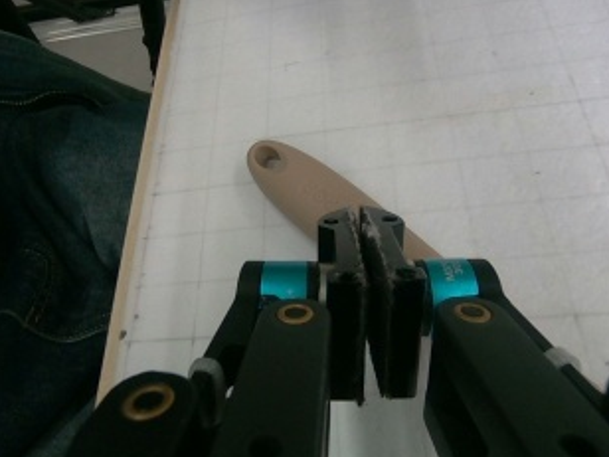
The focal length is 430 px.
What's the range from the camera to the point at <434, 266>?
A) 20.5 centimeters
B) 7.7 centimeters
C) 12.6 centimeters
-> B
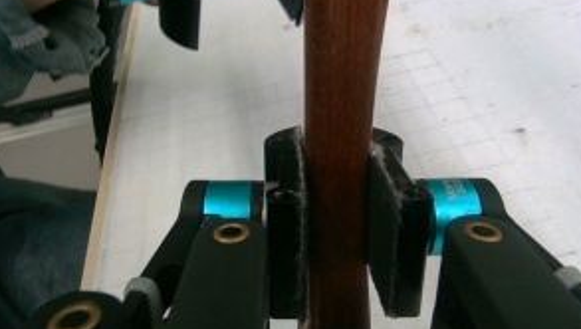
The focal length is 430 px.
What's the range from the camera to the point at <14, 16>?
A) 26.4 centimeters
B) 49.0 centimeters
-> A
